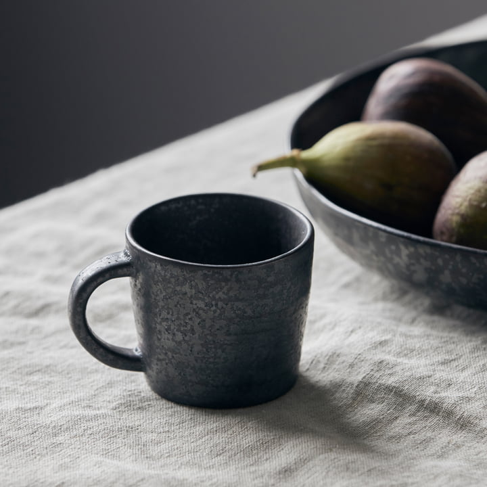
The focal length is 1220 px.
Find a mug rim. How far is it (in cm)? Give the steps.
Position in the image: (218, 195)
Opposite edges: (125, 233), (313, 230)
Apparent size = √((313 - 125)² + (233 - 230)²) = 188 px
Real size ≈ 7.2 cm
Depth = focal length × real size / apparent size = 1220 × 7.2 / 188 = 46.7 cm
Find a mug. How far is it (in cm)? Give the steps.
Position in the image: (208, 299)
Opposite edges: (95, 356), (312, 246)
Apparent size = √((312 - 95)² + (356 - 246)²) = 243 px
Real size ≈ 9.3 cm
Depth = focal length × real size / apparent size = 1220 × 9.3 / 243 = 46.7 cm
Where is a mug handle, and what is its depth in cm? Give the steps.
Position in the image: (80, 304)
Opposite edges: (95, 261), (107, 364)
Apparent size = √((107 - 95)² + (364 - 261)²) = 104 px
Real size ≈ 3.9 cm
Depth = focal length × real size / apparent size = 1220 × 3.9 / 104 = 45.8 cm
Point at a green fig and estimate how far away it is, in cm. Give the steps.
Position in the image: (378, 172)
Opposite edges: (258, 164), (447, 184)
Apparent size = √((447 - 258)² + (184 - 164)²) = 190 px
Real size ≈ 8.5 cm
Depth = focal length × real size / apparent size = 1220 × 8.5 / 190 = 54.6 cm
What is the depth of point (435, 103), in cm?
59.8
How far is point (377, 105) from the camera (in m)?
0.61
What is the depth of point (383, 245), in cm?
51.3
